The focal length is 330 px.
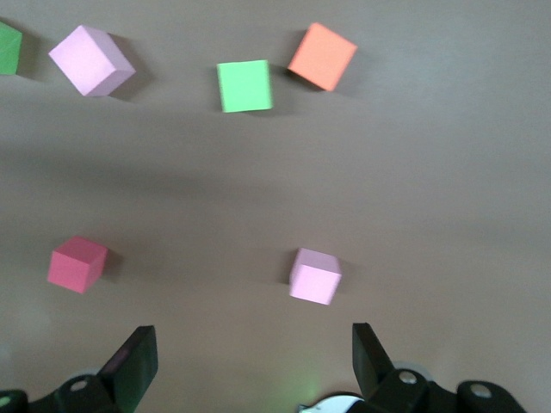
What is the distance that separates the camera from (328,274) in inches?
20.22

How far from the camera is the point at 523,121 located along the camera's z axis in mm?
474

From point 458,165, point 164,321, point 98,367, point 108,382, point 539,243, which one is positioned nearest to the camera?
point 108,382

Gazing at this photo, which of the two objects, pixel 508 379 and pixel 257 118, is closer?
pixel 257 118

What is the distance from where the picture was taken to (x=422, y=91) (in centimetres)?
46.8

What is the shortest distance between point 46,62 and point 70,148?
12.6cm

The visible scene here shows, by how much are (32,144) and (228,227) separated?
339 millimetres

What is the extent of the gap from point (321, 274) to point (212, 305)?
227mm

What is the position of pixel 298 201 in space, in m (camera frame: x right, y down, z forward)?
(0.033, -0.010, 0.536)

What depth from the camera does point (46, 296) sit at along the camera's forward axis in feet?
2.059

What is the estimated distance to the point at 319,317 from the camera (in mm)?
612

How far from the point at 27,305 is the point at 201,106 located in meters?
0.522

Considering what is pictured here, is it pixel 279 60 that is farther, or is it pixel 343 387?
pixel 343 387

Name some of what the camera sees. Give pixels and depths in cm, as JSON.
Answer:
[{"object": "green block", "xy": [244, 85], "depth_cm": 41.9}, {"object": "orange block", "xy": [321, 56], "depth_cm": 40.4}, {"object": "red block", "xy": [77, 263], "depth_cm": 52.4}]

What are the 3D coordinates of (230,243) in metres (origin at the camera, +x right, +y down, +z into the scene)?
(-0.081, 0.062, 0.569)

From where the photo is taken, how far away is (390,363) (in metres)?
0.115

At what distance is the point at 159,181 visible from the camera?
53.7 cm

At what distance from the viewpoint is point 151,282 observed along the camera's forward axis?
60.5 cm
